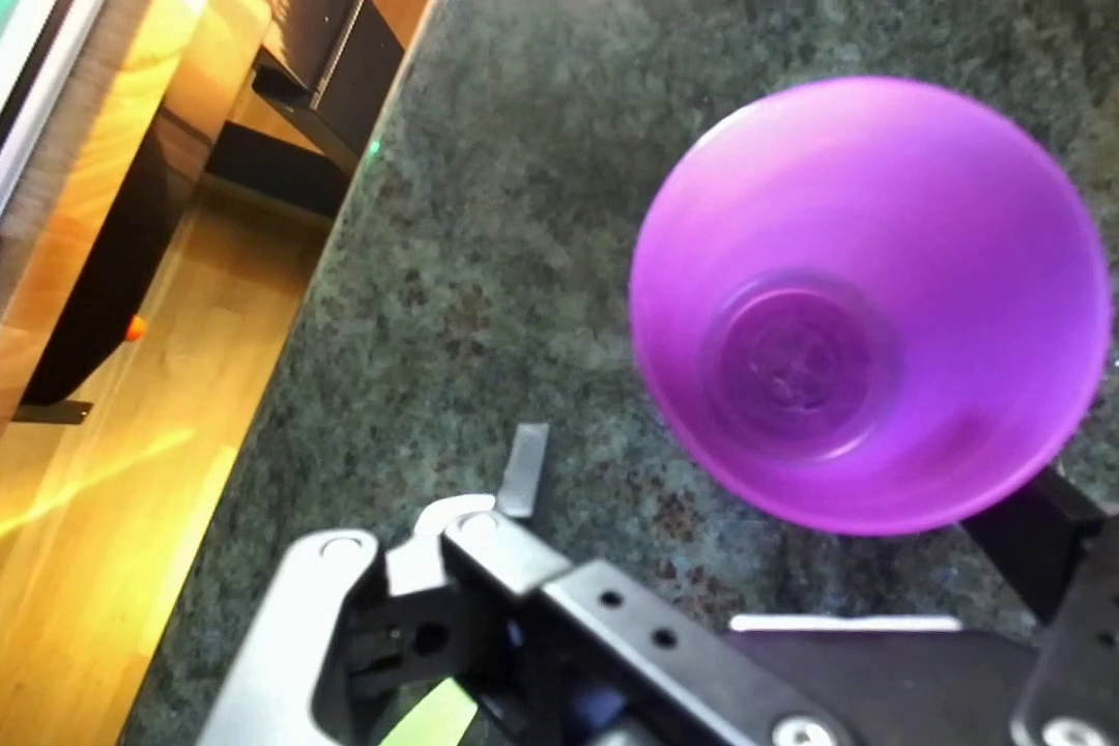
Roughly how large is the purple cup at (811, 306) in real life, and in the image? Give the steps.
Actual size: about 7.6 cm
Endpoints: (630, 306), (1110, 306)
Apparent size = 1110 - 630 = 480 px
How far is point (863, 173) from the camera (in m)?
0.14
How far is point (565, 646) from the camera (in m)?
0.09
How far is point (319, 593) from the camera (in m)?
0.10
